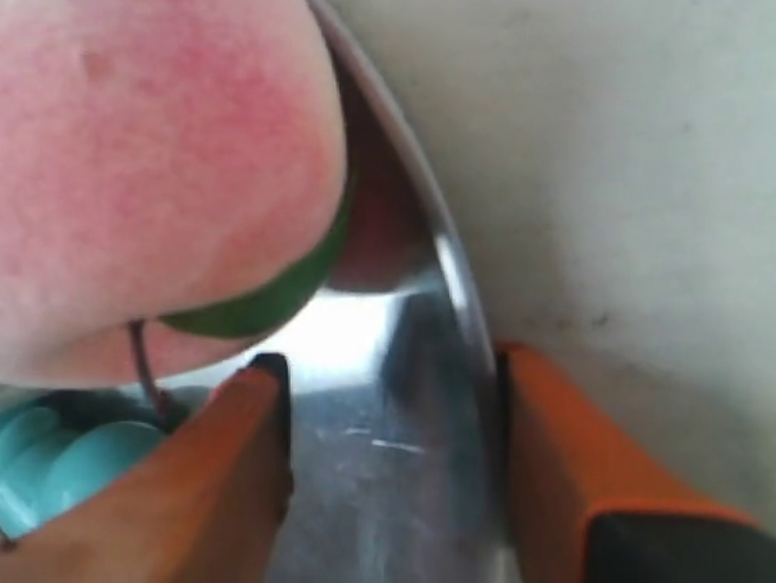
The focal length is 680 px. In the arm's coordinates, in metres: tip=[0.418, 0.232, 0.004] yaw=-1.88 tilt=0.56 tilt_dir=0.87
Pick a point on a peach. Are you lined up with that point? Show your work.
Peach: pixel (123, 124)
Going straight down, the gripper lands at: (408, 392)
Gap right in the image ≈ -0.010 m
Gap up in the image ≈ 0.048 m
Image right, in the arm's axes = (cos(yaw), sin(yaw)) = (cos(-1.88), sin(-1.88)) = (-0.304, -0.953)
Image up, in the arm's axes = (-sin(yaw), cos(yaw)) = (0.953, -0.304)
Move = gap right * image right + gap up * image up = -0.010 * (-0.304, -0.953) + 0.048 * (0.953, -0.304) = (0.049, -0.005) m
Goal = tip + move = (0.418, 0.232) + (0.049, -0.005) = (0.467, 0.227) m
Length of the move = sqrt(0.049^2 + (-0.005)^2) = 0.049 m
Lined up (within 0.02 m)? 0.049 >= 0.02, so no
